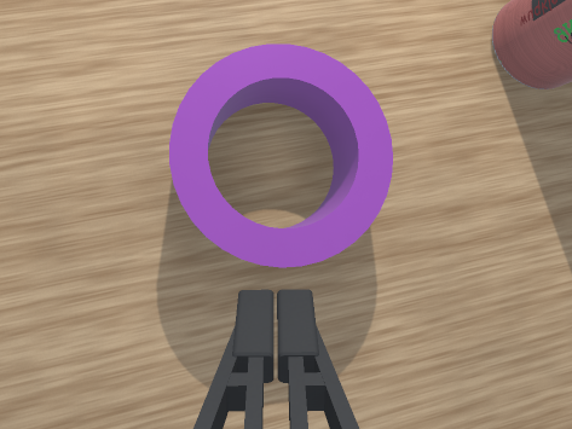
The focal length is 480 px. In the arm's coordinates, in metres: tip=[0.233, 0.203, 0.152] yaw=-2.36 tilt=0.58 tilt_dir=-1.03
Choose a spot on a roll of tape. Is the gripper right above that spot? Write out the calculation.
Roll of tape: pixel (329, 110)
Where the gripper would land: (236, 266)
Gap right in the picture ≈ 0.047 m
Gap up in the picture ≈ 0.084 m
Picture right, in the arm's axes = (cos(yaw), sin(yaw)) = (cos(-2.36), sin(-2.36)) = (-0.710, -0.704)
Picture up, in the arm's axes = (-sin(yaw), cos(yaw)) = (0.704, -0.710)
Move = gap right × picture right + gap up × picture up = 0.047 × (-0.710, -0.704) + 0.084 × (0.704, -0.710) = (0.026, -0.093) m
Target = tip + move = (0.233, 0.203) + (0.026, -0.093) = (0.259, 0.110) m
Distance to move = √(0.026² + (-0.093)²) = 0.097 m
Lined up (within 0.02 m)? 0.097 ≥ 0.02, so no
